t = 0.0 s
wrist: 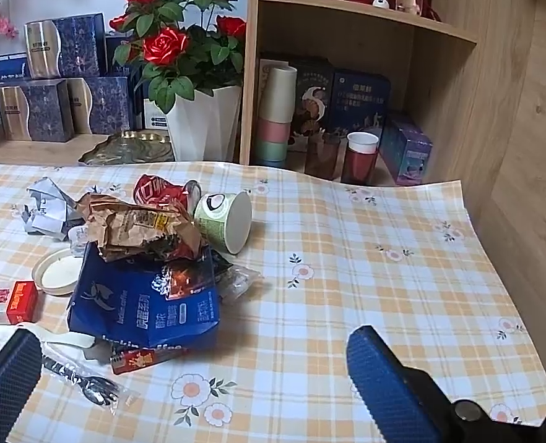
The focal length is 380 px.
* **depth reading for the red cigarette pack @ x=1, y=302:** 0.356 meters
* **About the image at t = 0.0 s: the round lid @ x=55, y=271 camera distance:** 0.447 meters
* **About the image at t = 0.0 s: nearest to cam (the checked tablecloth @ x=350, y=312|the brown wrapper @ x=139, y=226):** the brown wrapper
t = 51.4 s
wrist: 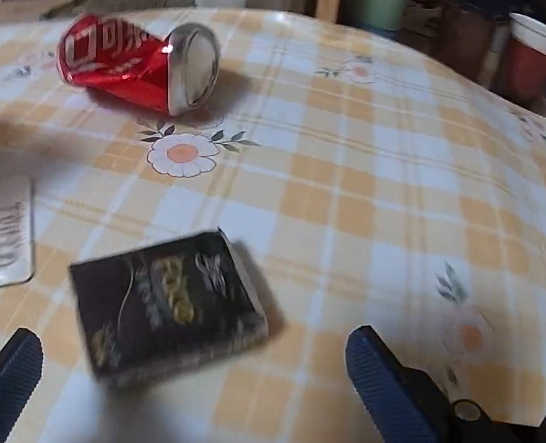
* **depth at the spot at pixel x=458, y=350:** 0.151 meters
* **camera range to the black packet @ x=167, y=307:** 0.125 meters
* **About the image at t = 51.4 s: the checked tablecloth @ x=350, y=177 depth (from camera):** 0.211 meters
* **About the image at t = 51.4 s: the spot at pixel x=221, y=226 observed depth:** 0.177 meters
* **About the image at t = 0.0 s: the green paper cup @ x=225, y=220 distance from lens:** 0.486 meters
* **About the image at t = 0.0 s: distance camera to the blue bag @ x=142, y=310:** 0.357 meters
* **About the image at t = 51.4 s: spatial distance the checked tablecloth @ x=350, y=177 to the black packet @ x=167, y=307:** 0.129 meters
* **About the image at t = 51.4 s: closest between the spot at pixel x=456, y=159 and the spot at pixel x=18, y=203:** the spot at pixel x=18, y=203
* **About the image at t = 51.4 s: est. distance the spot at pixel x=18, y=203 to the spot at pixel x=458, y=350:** 0.228 meters
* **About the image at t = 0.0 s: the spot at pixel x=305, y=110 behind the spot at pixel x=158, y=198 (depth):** 0.285 meters
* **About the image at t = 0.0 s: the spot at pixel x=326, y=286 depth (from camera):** 0.499 meters
